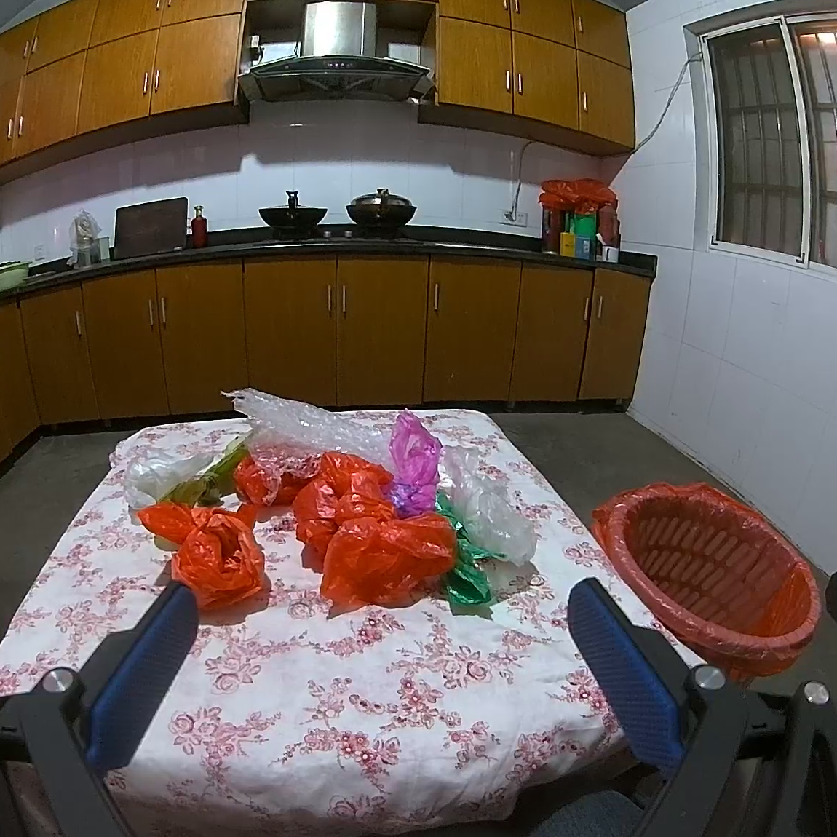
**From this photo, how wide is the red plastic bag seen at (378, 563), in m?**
Something like 0.066 meters.

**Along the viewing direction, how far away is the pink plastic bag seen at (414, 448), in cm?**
Close to 45.6 centimeters.

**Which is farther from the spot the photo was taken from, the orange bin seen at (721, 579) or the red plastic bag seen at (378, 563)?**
The orange bin lies farther out.

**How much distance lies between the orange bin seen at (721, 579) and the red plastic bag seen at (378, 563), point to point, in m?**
Roughly 0.493 meters.

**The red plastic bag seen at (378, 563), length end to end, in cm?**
I'd put the red plastic bag seen at (378, 563) at 10.1 centimeters.

